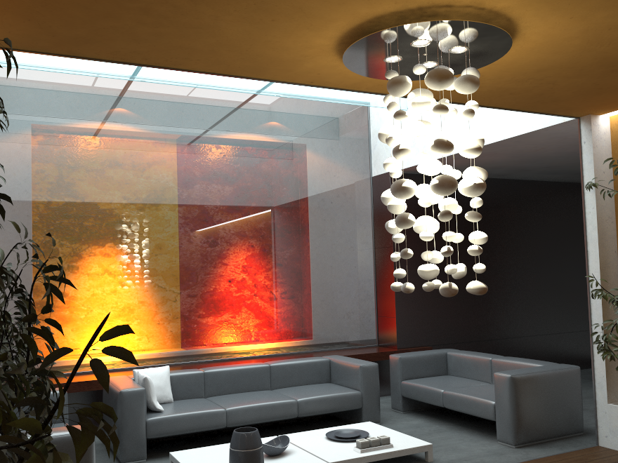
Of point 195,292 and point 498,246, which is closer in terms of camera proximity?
point 195,292

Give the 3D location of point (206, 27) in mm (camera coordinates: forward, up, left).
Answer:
(3449, 1127, 563)

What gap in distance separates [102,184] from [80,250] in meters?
0.81

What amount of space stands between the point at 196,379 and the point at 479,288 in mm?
3857

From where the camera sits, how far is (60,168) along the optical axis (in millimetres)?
7071

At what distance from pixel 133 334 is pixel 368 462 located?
3.33 metres

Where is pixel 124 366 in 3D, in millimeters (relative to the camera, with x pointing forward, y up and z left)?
(7203, -1575, 2148)

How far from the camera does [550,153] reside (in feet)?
24.8

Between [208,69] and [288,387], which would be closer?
[208,69]

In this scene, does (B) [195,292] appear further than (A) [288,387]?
Yes

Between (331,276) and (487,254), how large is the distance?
7.95 feet

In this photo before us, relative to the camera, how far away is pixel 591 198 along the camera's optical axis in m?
5.68

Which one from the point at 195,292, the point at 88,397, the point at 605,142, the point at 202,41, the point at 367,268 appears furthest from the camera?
the point at 367,268

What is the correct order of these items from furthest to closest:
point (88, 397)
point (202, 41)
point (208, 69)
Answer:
point (88, 397), point (208, 69), point (202, 41)

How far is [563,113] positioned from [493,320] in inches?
167

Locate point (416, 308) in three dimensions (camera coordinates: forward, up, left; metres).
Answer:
(8.54, -1.06, -1.48)

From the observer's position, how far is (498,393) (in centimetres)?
575

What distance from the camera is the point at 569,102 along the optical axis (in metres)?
5.28

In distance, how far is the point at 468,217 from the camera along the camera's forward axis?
3.55 meters

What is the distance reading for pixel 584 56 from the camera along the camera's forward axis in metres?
4.15

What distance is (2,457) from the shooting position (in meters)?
0.87

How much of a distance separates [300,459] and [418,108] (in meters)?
2.94

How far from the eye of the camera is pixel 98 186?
7.24 meters
